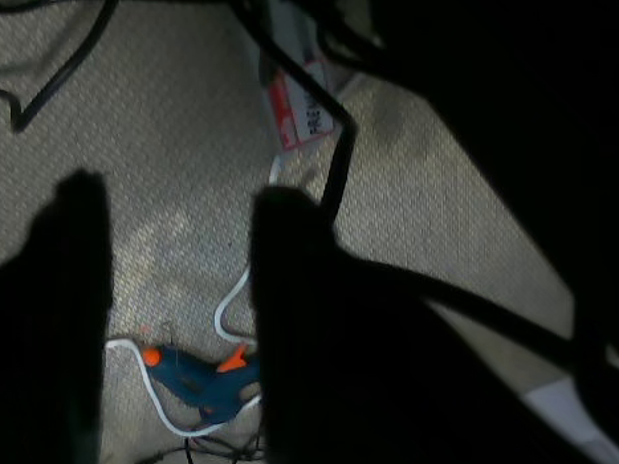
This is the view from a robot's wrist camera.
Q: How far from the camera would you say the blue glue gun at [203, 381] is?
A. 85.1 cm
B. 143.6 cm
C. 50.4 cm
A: A
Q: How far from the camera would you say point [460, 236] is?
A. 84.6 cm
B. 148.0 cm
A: A
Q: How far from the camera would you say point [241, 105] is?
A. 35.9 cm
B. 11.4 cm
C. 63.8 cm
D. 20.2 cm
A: C
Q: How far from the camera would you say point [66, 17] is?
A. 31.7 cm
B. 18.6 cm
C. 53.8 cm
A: C
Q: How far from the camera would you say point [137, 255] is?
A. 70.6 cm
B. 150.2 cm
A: A
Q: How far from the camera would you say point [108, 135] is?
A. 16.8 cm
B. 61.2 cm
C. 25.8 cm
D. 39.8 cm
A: B
